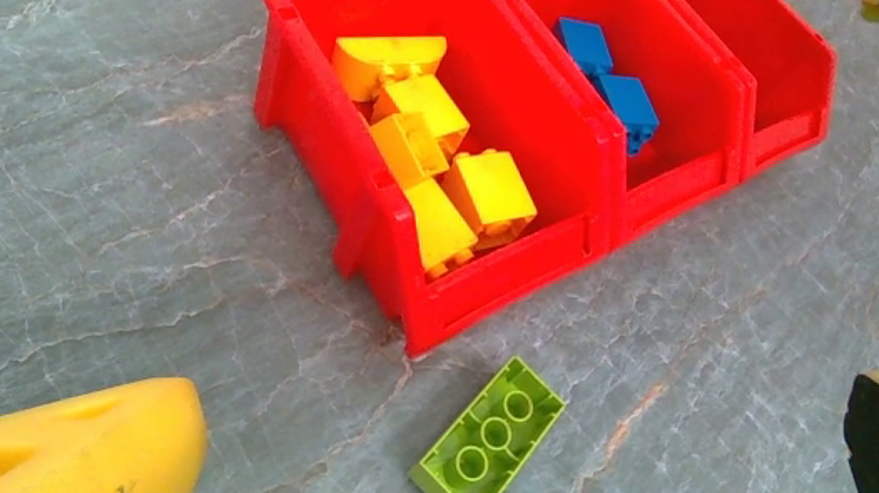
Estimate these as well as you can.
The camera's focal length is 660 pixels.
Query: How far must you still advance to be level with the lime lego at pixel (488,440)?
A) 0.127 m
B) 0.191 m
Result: A)
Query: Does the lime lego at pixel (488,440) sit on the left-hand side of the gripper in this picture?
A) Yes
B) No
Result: A)
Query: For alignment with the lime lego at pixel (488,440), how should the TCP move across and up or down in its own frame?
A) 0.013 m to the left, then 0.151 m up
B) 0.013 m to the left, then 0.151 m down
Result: B)
